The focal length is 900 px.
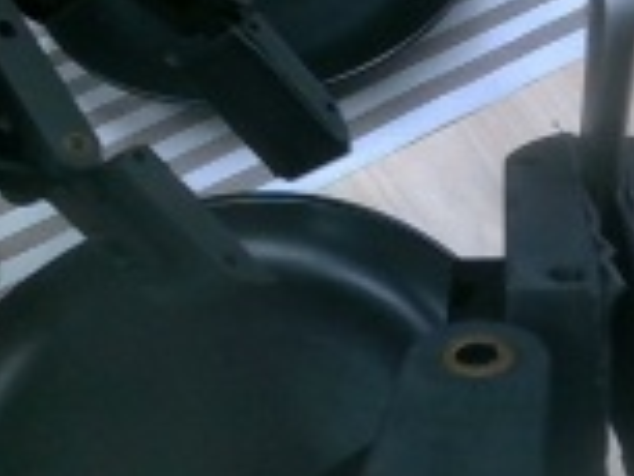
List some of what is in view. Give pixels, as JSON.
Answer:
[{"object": "fork", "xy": [611, 47]}]

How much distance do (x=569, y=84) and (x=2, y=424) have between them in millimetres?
250

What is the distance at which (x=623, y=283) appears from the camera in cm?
8.5

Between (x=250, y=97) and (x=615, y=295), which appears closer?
(x=615, y=295)

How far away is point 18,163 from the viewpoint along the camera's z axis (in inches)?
6.94

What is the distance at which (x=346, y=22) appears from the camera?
1.357 ft

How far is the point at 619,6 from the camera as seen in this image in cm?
8.3

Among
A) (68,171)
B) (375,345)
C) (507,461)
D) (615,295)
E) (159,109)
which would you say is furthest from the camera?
(159,109)

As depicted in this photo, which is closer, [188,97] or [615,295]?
[615,295]

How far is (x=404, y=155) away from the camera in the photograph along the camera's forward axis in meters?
0.380

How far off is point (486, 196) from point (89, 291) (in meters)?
0.151

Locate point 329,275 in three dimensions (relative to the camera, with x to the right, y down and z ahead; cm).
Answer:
(0.6, 1.3, 33.3)

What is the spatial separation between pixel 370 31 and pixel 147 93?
0.098 metres

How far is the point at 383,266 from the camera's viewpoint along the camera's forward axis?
325mm

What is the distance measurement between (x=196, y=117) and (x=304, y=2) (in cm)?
7.4

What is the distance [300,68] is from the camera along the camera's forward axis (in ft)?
0.726

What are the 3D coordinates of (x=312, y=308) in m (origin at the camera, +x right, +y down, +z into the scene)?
(0.000, 0.025, 0.333)

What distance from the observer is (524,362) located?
69 millimetres
